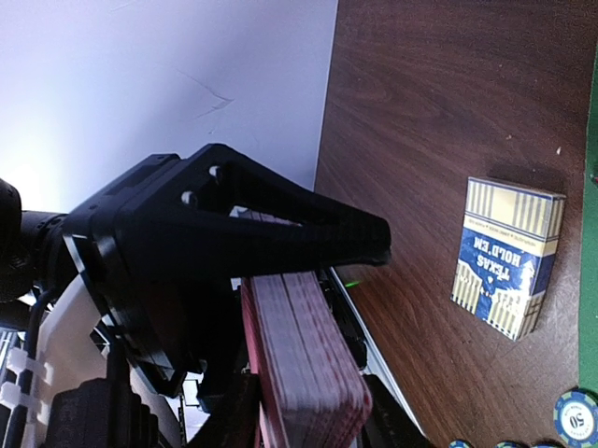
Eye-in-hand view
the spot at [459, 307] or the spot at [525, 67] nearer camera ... spot at [525, 67]
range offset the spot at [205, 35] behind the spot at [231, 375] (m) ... 0.28
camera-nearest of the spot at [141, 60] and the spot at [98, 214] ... spot at [98, 214]
